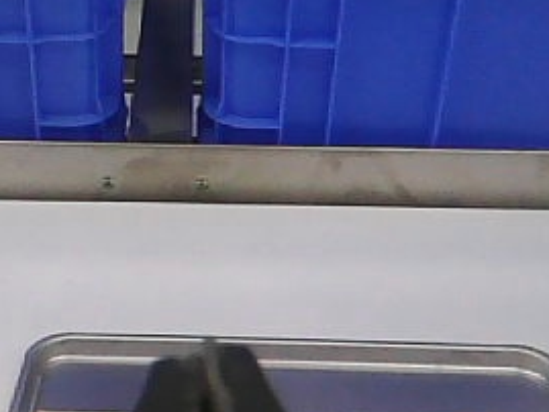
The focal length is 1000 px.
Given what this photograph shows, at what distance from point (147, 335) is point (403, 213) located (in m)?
0.20

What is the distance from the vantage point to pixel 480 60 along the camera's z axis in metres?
0.56

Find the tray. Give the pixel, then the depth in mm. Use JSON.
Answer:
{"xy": [396, 402], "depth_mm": 428}

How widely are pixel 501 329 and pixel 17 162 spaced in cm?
28.2

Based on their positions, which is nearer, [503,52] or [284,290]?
[284,290]

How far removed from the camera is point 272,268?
0.52 metres

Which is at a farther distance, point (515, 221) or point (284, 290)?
point (515, 221)

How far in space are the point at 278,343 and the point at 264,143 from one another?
16.8 centimetres

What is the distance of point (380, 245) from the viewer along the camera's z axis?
1.801 feet

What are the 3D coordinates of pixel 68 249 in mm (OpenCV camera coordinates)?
(-110, 23, 527)

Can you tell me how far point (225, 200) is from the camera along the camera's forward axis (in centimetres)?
59.1

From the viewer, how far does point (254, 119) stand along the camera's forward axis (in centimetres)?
57.5

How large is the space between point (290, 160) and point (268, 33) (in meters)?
0.08

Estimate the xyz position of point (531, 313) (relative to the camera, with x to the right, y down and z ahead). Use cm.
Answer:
(12.4, 5.2, 50.2)

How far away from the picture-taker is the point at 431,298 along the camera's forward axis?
0.51 metres

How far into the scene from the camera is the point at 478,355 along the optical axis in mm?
452

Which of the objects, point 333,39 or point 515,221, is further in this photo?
point 515,221

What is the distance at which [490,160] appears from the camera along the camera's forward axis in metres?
0.58
